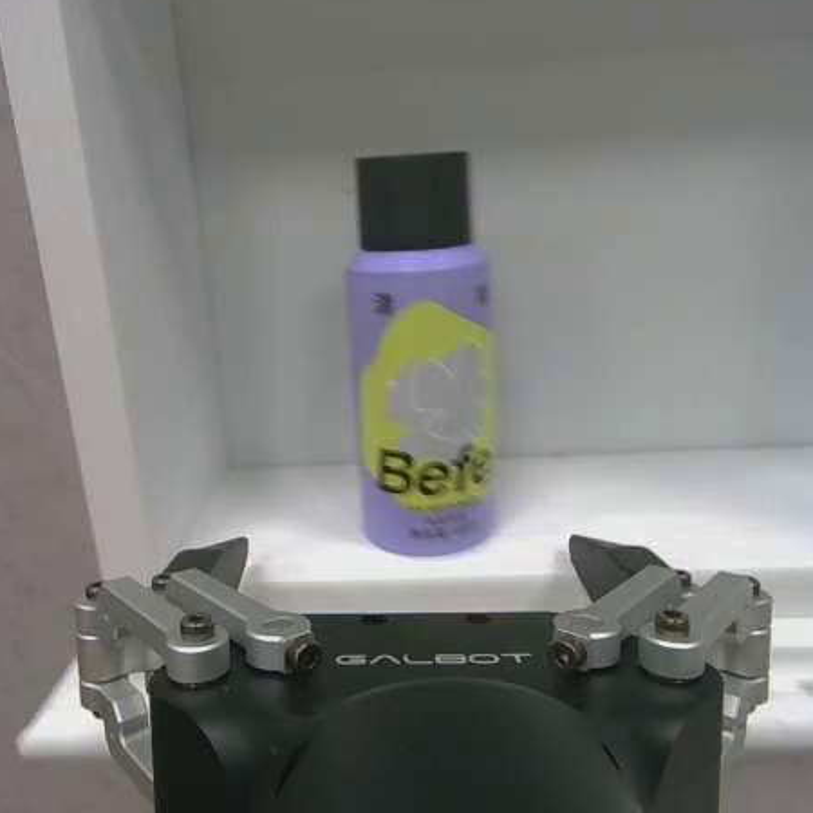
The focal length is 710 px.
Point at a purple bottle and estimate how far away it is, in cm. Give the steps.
Pixel: (416, 279)
Opposite edges: (410, 157), (435, 553)
Span in pixels = √((435 − 410)² + (553 − 157)²) = 397 px
True span ≈ 11.7 cm
Depth = focal length × true span ÷ span in pixels = 710 × 11.7 ÷ 397 = 20.9 cm
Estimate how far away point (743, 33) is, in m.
0.248
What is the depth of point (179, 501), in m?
0.236
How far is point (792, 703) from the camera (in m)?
0.189
